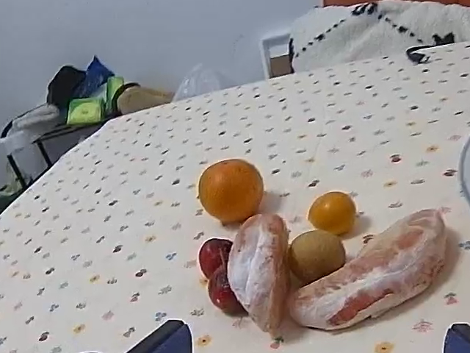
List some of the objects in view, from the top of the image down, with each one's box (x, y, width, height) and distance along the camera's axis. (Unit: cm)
- orange fruit: [198, 159, 66, 65], 32.8 cm
- orange fruit: [308, 191, 49, 44], 29.5 cm
- brown round fruit: [288, 230, 58, 55], 26.0 cm
- brown round fruit: [198, 238, 35, 42], 28.1 cm
- brown round fruit: [208, 265, 38, 50], 26.0 cm

